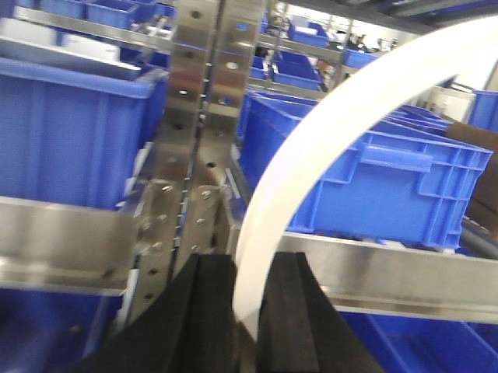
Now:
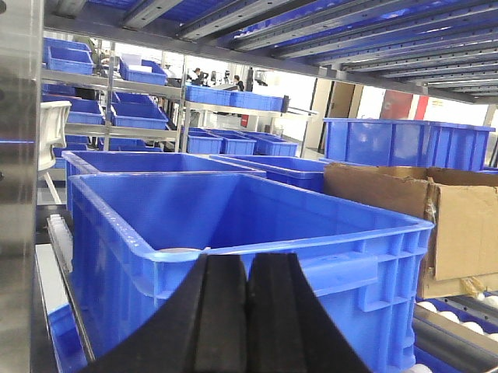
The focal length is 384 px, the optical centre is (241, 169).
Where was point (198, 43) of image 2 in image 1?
[359, 8]
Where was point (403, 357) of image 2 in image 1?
[446, 239]
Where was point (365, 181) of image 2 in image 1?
[479, 138]
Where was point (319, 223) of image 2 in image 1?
hidden
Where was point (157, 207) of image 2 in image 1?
hidden
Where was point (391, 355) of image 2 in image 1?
[438, 237]
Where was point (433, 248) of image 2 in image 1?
out of view
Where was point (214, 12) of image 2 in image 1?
out of view
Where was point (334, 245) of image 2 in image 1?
[403, 142]
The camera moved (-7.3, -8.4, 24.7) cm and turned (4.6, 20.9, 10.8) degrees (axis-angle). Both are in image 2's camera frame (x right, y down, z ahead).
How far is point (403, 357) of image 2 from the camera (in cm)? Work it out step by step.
Match in image 1: (446, 239)
Lens distortion: small
With the camera's turn undone = (446, 239) rotated by (-4.6, -20.9, -10.8) degrees = (302, 238)
Shift in y = 238 − 357 = -119 px
Pixels from centre = 238 − 169 = 69 px
Depth = (focal length × move down − pixels from centre × move ahead) / shift = (384 × (-8.4) − 69 × 24.7) / (-119) = (-3225.6 − 1704.3) / (-119) = -4929.9 / (-119) = 41.4 cm
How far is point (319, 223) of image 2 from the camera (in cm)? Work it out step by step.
Match in image 1: hidden, so can't triangulate
Depth by eye ≈ 56.4 cm
